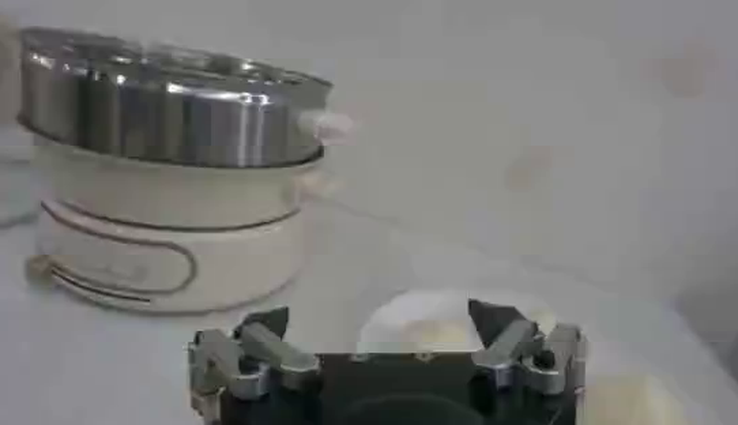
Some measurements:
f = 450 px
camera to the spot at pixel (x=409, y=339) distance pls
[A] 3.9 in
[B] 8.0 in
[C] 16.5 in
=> [C]
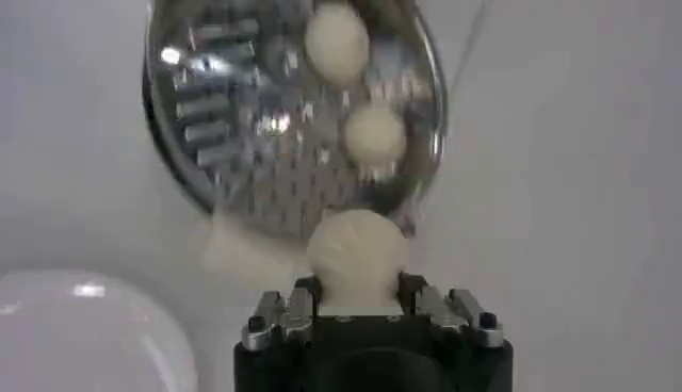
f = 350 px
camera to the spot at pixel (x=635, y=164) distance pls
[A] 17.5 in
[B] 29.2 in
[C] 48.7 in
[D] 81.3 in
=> [B]
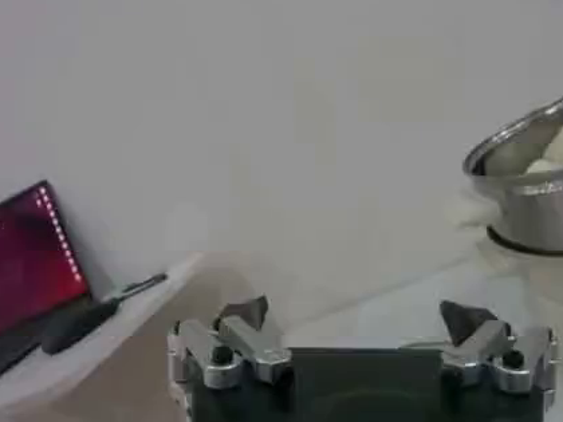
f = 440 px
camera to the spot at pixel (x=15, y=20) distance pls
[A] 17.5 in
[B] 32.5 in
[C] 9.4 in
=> [B]
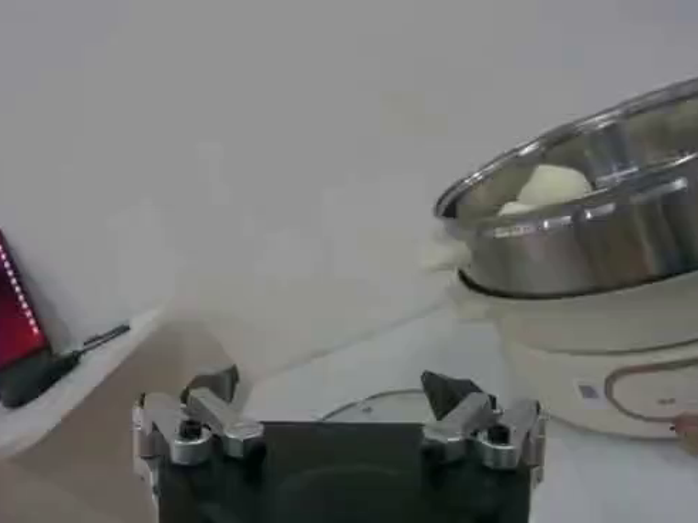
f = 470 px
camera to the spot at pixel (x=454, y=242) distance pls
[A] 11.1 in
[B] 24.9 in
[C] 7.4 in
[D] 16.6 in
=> [D]
